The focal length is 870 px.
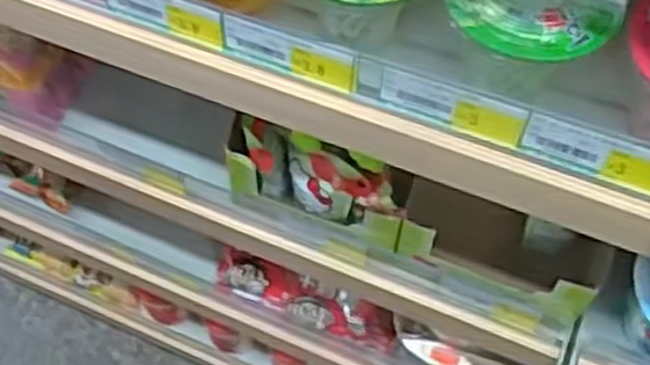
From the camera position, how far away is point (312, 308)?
948 millimetres

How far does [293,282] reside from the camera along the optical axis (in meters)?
0.95

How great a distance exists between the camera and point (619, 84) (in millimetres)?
493

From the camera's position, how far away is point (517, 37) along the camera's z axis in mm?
432

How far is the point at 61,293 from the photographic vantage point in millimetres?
1295

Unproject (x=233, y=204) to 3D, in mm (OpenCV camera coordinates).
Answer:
(-78, 18, 728)

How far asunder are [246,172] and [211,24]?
201 mm

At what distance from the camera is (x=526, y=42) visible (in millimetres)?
431

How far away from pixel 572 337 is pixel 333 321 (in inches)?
11.97

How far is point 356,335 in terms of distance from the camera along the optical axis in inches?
37.35

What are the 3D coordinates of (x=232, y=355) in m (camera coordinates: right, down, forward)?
(-0.133, 0.240, 1.239)

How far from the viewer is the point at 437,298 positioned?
714 millimetres

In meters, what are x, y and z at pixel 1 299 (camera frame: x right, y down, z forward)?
(-0.543, 0.195, 1.434)

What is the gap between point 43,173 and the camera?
997 mm
